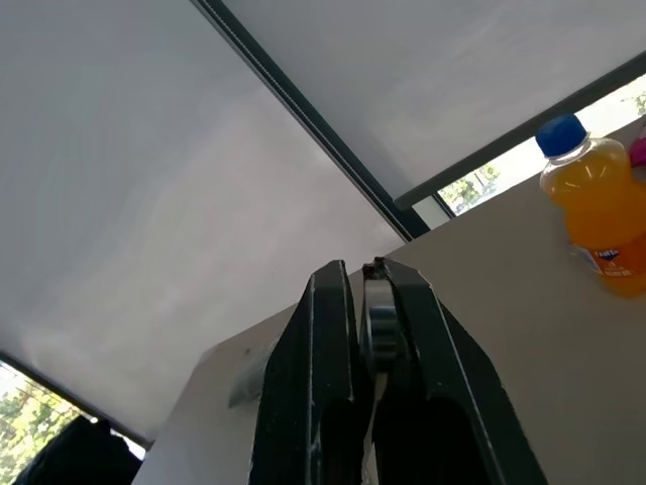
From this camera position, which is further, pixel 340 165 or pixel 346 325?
pixel 340 165

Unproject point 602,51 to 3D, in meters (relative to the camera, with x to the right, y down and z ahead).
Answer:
(0.403, -0.267, 0.558)

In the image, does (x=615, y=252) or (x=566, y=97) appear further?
(x=566, y=97)

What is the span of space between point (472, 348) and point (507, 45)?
654mm

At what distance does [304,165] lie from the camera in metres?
0.829

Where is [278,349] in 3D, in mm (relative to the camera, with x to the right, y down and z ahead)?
(-7, 19, 70)

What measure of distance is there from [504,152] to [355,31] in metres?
0.316

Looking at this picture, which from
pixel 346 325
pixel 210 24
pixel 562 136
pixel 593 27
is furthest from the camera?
pixel 210 24

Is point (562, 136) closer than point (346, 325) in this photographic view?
No

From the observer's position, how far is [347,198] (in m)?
0.845

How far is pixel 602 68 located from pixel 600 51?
0.081ft

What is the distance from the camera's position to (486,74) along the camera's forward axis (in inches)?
24.33

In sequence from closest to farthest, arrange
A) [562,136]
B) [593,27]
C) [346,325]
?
[346,325]
[562,136]
[593,27]

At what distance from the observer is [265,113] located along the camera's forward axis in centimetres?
78.1

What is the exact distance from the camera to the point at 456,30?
59.3 cm

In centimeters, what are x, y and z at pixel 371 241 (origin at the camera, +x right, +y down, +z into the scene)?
(11.9, 0.6, 88.1)

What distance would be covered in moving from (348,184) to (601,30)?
46.8 centimetres

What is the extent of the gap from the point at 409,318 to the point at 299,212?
0.824 m

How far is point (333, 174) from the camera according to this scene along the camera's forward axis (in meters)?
0.826

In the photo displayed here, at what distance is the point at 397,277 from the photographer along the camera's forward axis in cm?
8.4

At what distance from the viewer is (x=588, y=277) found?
1.194 ft

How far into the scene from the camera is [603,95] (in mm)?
579

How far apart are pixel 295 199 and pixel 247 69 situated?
27.9 centimetres
